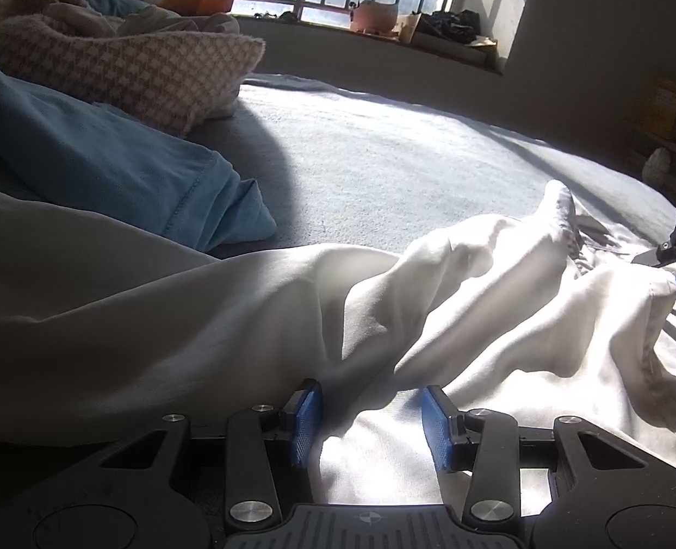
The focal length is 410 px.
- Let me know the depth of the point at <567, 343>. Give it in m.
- Approx. 0.159 metres
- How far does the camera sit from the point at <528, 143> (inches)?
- Approx. 30.8 inches
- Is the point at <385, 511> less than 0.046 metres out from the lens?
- No
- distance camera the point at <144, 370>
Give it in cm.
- Approx. 12.4 centimetres
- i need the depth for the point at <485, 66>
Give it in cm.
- Approx. 140.2 centimetres
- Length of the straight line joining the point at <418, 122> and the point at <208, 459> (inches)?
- Approx. 25.9 inches
